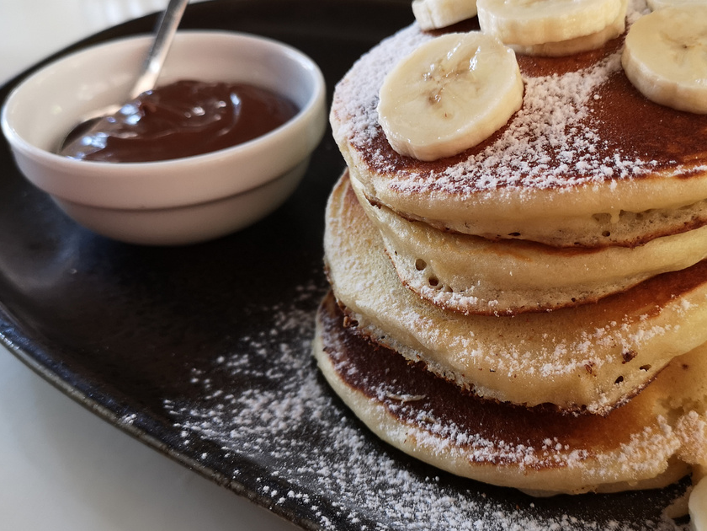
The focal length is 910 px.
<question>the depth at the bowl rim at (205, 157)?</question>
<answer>0.233 metres.</answer>
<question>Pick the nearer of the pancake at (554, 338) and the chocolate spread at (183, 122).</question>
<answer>The pancake.</answer>
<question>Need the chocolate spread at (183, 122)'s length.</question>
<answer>0.066 metres.</answer>
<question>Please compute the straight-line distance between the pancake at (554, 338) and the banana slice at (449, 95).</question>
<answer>0.052 metres.</answer>
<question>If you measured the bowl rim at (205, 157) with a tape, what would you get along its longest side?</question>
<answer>0.088 metres.</answer>
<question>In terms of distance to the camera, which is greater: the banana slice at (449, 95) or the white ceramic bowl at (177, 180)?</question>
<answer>The white ceramic bowl.</answer>
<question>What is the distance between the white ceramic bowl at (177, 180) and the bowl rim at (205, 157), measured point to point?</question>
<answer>0.010 metres.</answer>
